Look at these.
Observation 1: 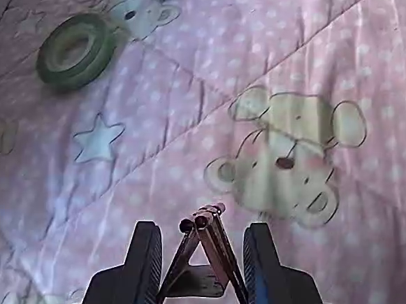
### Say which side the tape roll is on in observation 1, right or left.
left

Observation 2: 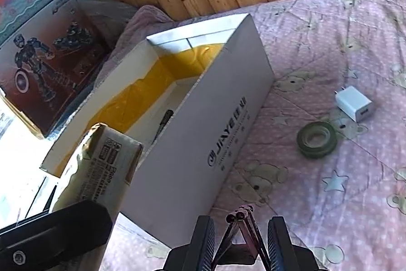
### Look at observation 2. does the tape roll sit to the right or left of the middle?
right

